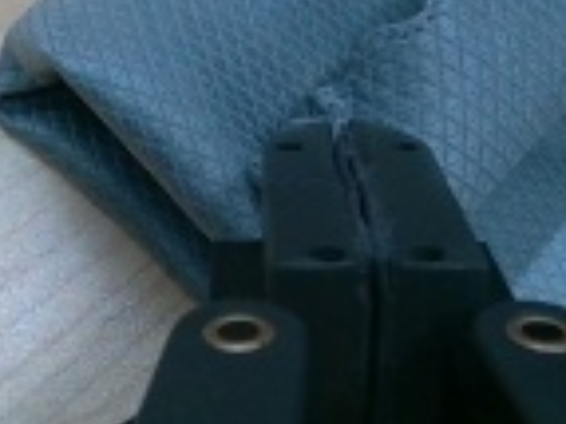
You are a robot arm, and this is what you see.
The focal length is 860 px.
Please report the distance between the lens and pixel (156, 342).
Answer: approx. 0.133 meters
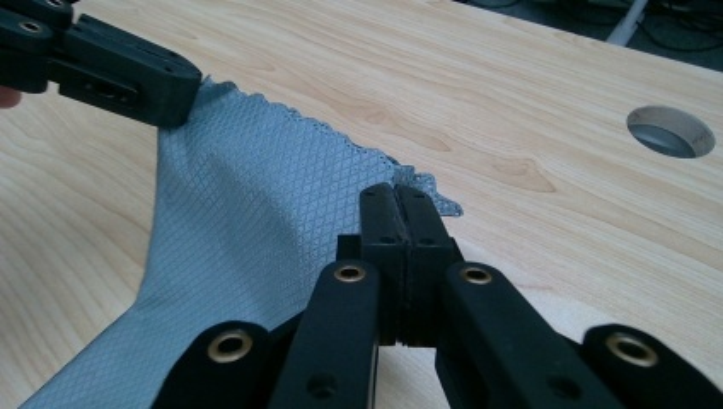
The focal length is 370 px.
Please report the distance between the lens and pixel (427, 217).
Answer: approx. 0.090 meters
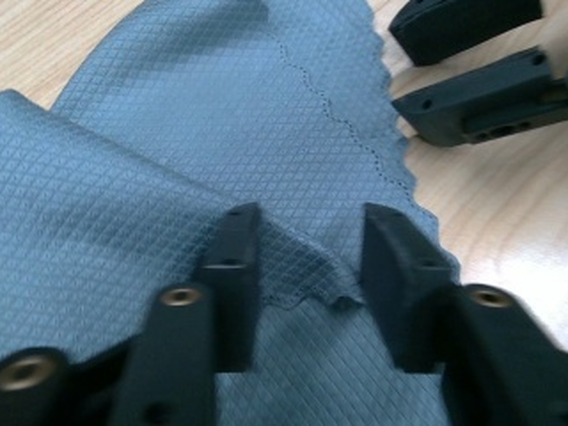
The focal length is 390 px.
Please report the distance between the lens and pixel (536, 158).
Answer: approx. 0.128 meters
